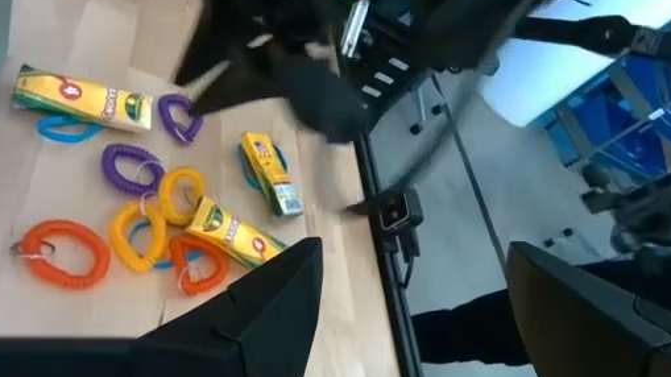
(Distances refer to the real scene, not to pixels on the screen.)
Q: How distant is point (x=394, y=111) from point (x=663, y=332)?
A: 237.2 cm.
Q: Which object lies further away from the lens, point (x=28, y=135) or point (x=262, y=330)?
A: Point (x=28, y=135).
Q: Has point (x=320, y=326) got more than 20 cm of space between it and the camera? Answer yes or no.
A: Yes.
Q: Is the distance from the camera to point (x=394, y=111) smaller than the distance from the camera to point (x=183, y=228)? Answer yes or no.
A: No.
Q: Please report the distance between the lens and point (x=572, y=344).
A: 7.3 cm.
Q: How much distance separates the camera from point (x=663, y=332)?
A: 5.8 cm.
